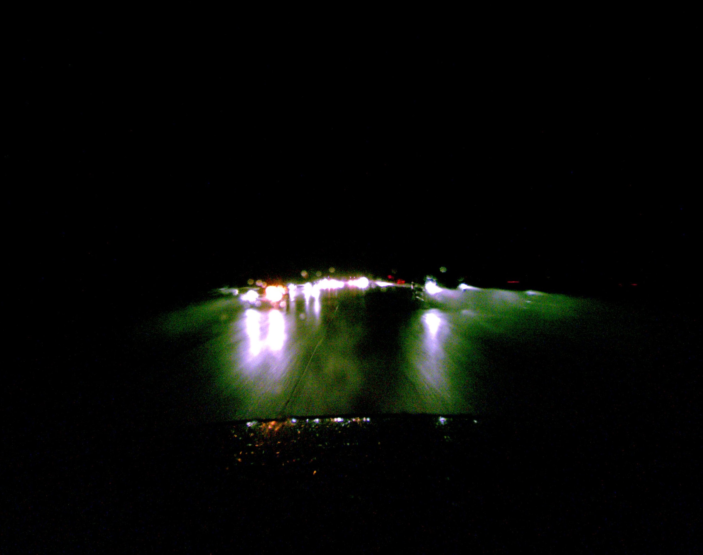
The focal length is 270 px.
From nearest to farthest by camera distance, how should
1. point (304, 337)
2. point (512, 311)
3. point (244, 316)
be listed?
point (304, 337) < point (512, 311) < point (244, 316)

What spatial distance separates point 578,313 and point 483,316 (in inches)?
115

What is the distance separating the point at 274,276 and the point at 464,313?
213 ft

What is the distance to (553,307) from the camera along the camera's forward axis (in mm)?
10216

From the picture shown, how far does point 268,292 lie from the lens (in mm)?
17846

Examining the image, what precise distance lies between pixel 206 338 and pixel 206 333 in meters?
0.79

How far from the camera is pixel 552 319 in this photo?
384 inches

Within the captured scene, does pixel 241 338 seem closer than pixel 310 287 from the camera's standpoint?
Yes

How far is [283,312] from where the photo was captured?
14520 mm

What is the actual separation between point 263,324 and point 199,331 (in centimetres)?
227

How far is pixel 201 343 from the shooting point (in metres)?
7.40

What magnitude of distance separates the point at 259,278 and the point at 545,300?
59.2m

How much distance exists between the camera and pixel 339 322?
10.4 meters

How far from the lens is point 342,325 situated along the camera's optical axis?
9.74 metres

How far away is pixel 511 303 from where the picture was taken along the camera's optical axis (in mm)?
12839

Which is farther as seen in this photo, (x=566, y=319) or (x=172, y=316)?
(x=172, y=316)

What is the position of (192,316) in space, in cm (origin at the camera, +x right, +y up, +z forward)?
(-823, -203, 1362)

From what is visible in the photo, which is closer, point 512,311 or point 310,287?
point 512,311

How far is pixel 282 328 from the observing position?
9.51 m

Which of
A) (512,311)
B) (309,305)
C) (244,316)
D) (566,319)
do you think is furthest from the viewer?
(309,305)

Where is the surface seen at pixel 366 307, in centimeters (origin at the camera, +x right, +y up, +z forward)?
(85, -176, 1584)

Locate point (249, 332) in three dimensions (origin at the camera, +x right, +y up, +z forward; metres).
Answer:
(-3.48, -1.86, 9.02)

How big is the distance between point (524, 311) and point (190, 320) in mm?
14801
